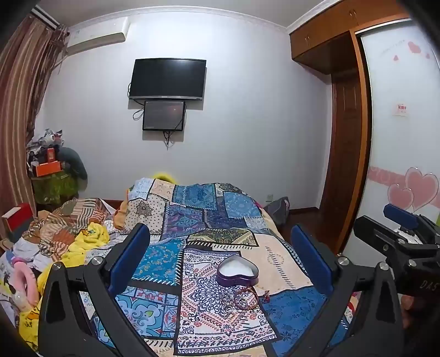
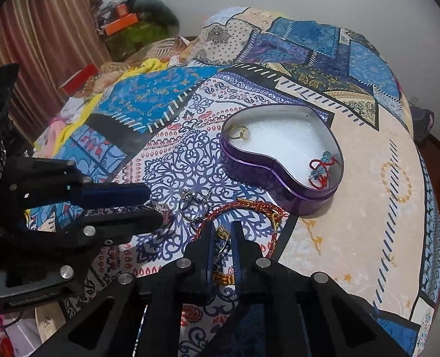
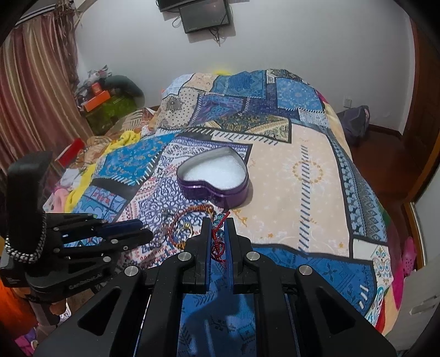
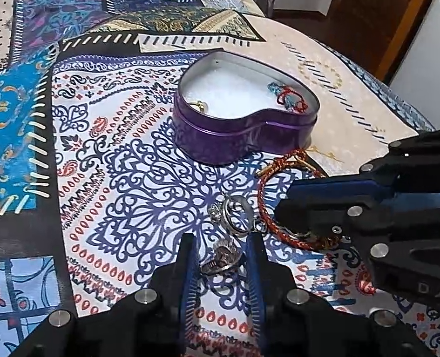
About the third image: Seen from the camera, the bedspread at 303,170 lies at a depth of 0.25 metres.
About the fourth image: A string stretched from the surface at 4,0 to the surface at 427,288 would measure 0.72 metres.
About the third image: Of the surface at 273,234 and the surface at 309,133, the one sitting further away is the surface at 309,133.
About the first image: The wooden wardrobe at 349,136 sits 1.58 metres from the camera.
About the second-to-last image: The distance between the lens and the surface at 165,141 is 0.40 metres.
